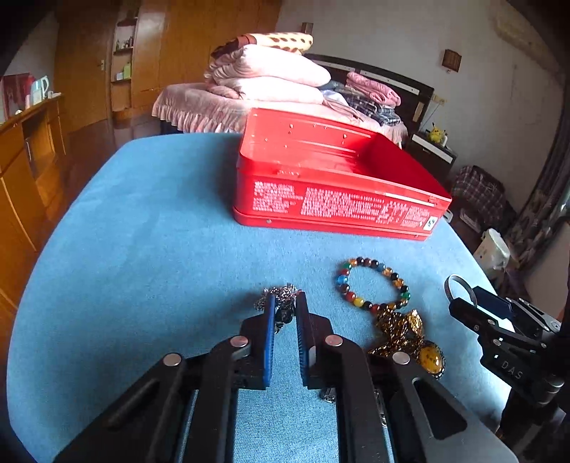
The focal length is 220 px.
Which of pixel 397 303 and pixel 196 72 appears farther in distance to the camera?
pixel 196 72

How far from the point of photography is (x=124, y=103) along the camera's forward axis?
2.00m

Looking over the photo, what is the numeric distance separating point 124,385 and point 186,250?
0.12 m

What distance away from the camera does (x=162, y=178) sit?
241 mm

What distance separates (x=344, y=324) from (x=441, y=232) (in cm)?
24.9

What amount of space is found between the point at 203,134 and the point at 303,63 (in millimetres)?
1029

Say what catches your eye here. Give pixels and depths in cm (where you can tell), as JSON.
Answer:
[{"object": "open red tin", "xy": [331, 171], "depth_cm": 17.0}, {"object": "amber pendant", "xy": [431, 358], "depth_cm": 12.5}, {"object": "multicoloured bead bracelet", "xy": [372, 282]}, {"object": "blue table", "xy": [142, 249], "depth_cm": 16.2}, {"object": "silver chain", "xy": [281, 297]}]

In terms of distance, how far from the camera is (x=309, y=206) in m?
0.20

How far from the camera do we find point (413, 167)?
276 millimetres

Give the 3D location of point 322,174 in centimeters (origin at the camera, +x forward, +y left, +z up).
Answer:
(17.2, -3.0, 5.6)

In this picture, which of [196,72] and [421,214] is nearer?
[421,214]

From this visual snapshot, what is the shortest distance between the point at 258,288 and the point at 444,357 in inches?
6.90

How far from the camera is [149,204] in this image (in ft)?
0.67

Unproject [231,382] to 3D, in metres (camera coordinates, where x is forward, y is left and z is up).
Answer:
(0.052, 0.016, -0.040)

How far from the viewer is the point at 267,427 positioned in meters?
0.09

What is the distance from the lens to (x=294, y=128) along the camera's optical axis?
347 millimetres

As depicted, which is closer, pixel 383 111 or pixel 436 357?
pixel 436 357

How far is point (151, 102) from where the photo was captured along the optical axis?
85.73 inches
